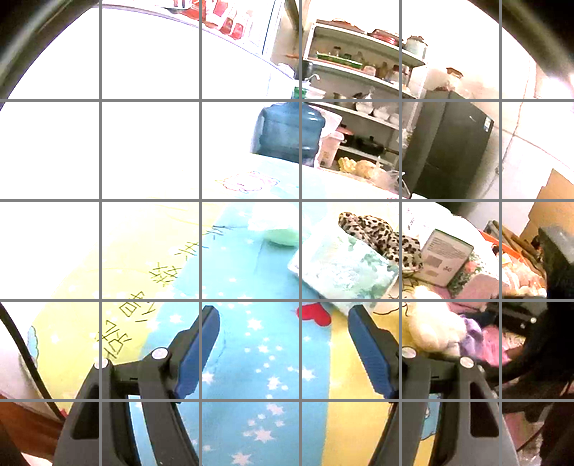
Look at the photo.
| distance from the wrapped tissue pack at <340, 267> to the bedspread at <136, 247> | 7.5 inches. |
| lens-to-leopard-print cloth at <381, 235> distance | 8.7 inches. |
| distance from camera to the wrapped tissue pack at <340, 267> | 6.3 inches. |
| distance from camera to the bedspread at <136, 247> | 7.2 inches. |
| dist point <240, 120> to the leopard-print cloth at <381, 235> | 22.5 inches. |
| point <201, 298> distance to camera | 6.3 inches. |
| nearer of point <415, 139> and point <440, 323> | Point <440, 323>. |
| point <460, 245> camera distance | 7.0 inches. |
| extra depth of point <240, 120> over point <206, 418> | 18.9 inches. |
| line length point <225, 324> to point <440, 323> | 6.4 inches. |
